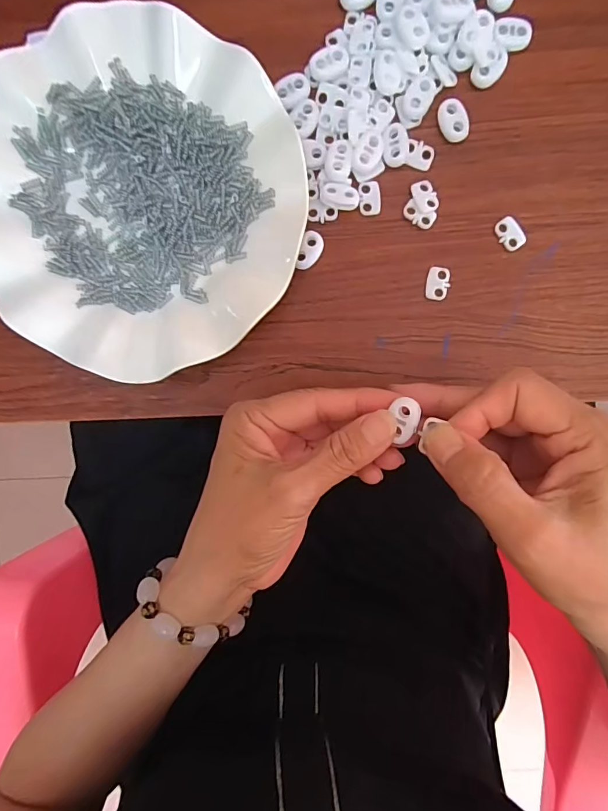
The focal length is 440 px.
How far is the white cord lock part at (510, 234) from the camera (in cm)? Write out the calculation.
Edges: (500, 219), (518, 249)
Physical span ≈ 2.0 cm
Apparent span = sqrt((518 - 500)^2 + (249 - 219)^2) = 35 px
Depth = focal length * physical span / apparent span = 440 * 2.0 / 35 = 25.1 cm
